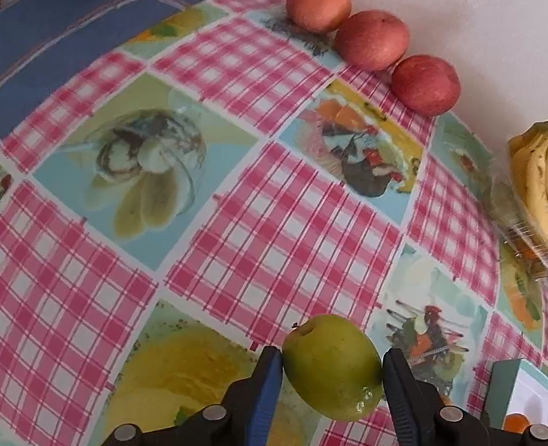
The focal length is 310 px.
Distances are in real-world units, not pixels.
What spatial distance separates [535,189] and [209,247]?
299 millimetres

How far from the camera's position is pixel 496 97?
1.014 ft

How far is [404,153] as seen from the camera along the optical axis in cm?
26.6

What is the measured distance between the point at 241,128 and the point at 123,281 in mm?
129

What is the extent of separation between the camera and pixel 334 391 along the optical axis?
3.75 inches

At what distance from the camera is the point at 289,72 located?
0.256 metres

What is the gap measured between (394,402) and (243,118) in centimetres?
20.3

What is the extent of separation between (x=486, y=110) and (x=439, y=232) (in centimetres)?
23.8

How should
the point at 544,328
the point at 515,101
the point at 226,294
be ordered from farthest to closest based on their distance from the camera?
the point at 515,101 > the point at 544,328 > the point at 226,294

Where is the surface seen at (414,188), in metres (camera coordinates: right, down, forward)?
(0.121, -0.034, 0.250)

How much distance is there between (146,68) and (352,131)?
7.14 inches

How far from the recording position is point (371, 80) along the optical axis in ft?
1.028

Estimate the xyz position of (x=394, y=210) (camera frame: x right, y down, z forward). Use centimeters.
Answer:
(9.5, -1.2, 23.1)

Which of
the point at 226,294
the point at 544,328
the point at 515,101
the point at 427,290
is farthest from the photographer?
the point at 515,101

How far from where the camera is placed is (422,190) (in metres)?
0.253

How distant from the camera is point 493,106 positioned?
0.319m

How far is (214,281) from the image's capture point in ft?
0.555

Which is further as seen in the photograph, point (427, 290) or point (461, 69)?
point (461, 69)

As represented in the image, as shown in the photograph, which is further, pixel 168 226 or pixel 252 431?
pixel 168 226

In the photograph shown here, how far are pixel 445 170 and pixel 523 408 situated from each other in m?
0.275

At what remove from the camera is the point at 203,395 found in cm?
14.1

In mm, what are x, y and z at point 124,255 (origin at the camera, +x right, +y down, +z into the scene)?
(-85, 15, 158)

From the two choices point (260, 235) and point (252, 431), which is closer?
point (252, 431)
